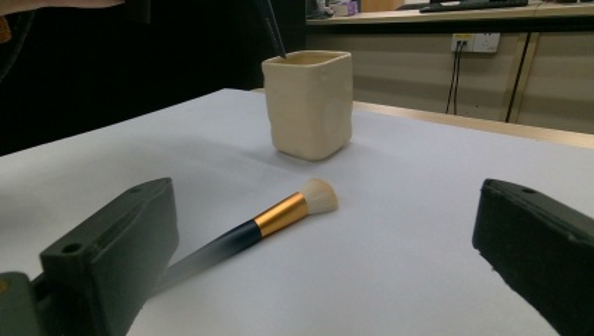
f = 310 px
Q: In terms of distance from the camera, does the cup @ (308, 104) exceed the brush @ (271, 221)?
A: Yep
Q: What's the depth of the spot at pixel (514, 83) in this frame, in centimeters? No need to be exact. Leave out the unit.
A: 124
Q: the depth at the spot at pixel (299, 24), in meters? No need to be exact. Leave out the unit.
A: 1.33
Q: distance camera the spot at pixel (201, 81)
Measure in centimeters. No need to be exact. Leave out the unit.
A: 116
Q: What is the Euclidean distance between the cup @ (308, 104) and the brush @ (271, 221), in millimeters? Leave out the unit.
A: 132
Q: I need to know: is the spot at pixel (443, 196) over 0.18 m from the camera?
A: Yep
